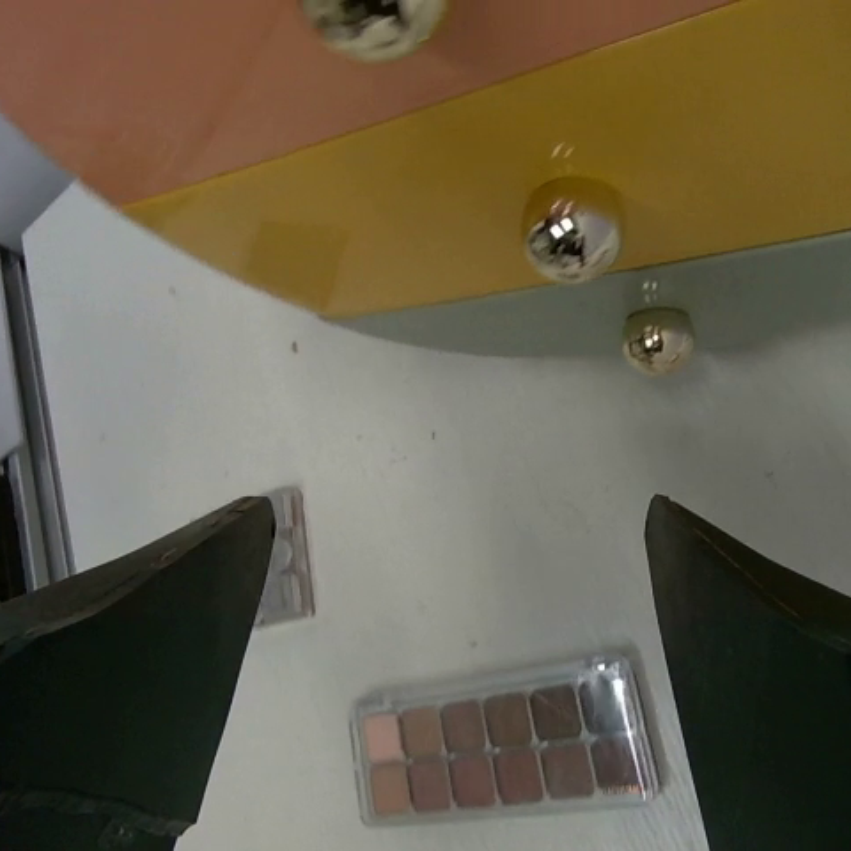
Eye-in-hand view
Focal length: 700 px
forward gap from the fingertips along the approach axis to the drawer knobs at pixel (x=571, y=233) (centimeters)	4.4
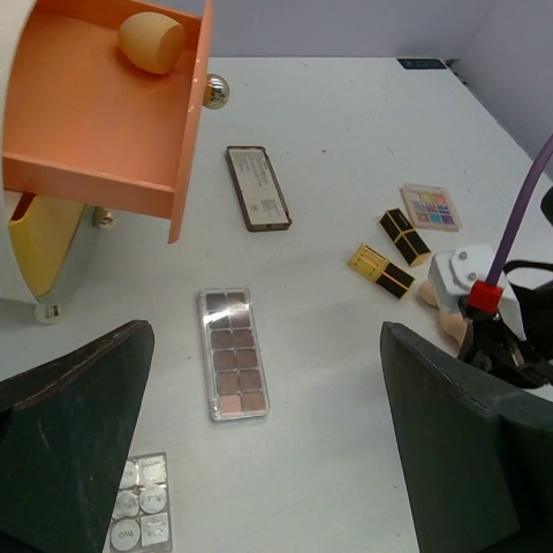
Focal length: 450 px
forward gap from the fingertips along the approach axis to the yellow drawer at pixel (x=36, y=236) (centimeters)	11.0
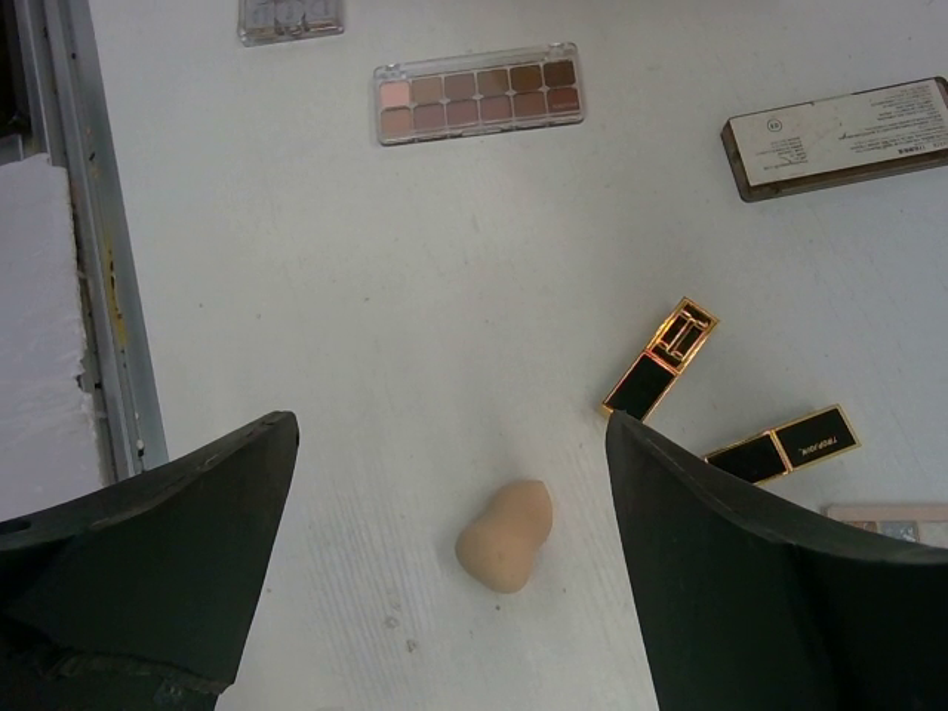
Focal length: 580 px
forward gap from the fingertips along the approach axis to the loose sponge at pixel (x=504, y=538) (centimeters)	2.7
